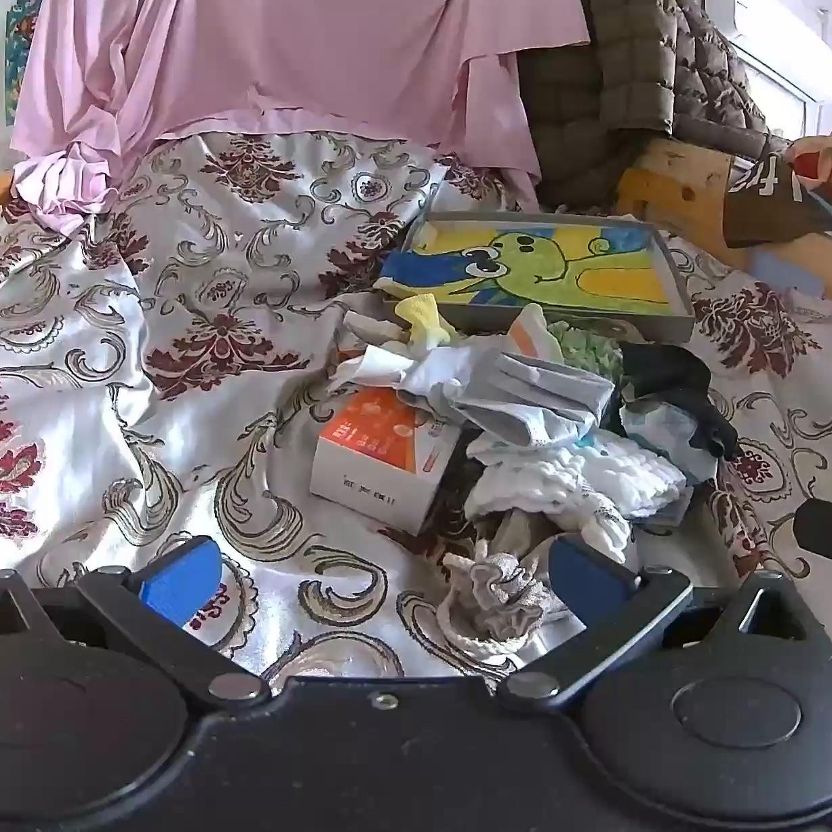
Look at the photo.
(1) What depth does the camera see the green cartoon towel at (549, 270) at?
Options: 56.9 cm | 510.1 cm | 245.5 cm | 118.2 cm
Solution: 56.9 cm
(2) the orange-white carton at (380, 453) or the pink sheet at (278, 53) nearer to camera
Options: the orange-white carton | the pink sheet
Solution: the orange-white carton
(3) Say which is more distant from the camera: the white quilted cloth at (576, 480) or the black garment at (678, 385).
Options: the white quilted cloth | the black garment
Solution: the black garment
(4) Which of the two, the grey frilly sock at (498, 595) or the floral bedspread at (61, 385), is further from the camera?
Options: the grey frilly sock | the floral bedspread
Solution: the floral bedspread
